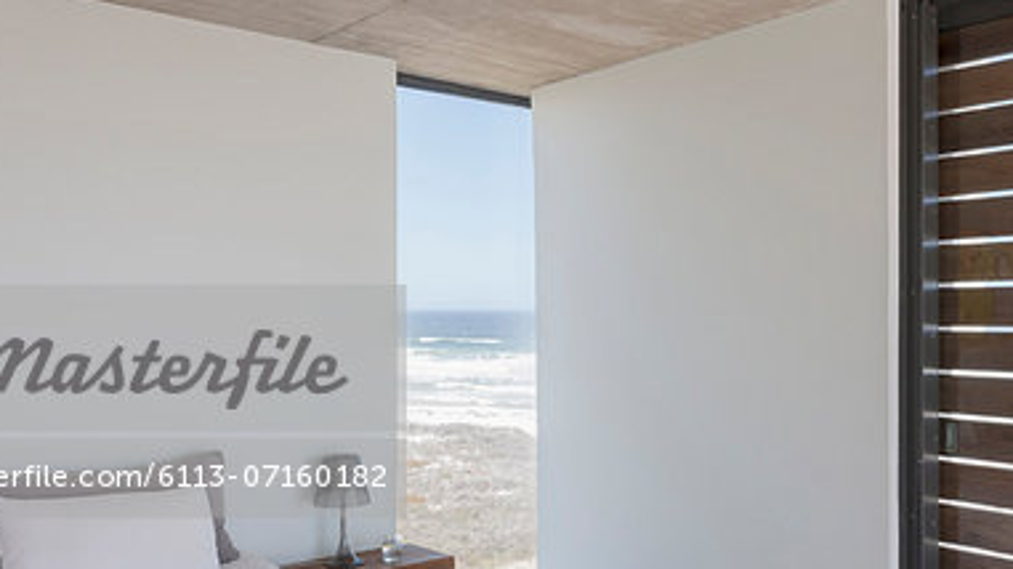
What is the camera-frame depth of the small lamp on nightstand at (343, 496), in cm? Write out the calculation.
Opposite edges: (341, 453), (341, 568)
Actual size parallel to the image plane ≈ 40.9 cm
Apparent size = 568 - 453 = 115 px
Focal length ≈ 930 px
Depth = focal length · actual size / apparent size = 930 · 40.9 / 115 = 330.8 cm
